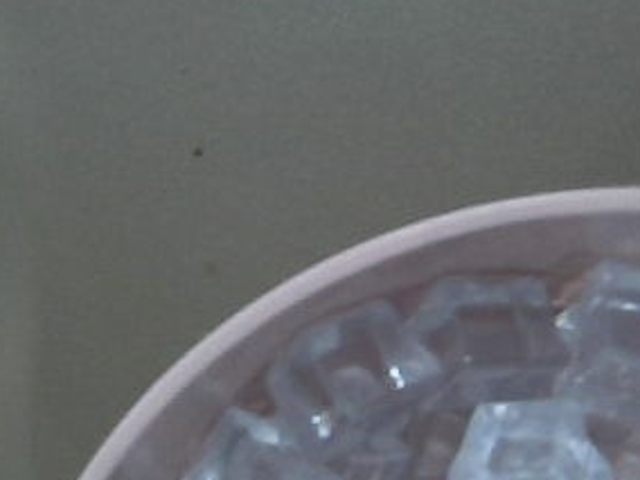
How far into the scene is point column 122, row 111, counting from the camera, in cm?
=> Roughly 25 cm.
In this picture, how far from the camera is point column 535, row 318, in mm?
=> Roughly 197 mm.
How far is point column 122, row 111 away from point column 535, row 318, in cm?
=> Roughly 12 cm.
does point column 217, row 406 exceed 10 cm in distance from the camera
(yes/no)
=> Yes.
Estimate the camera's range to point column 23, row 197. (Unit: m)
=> Roughly 0.26 m.
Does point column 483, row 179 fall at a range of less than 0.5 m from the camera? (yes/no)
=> Yes.
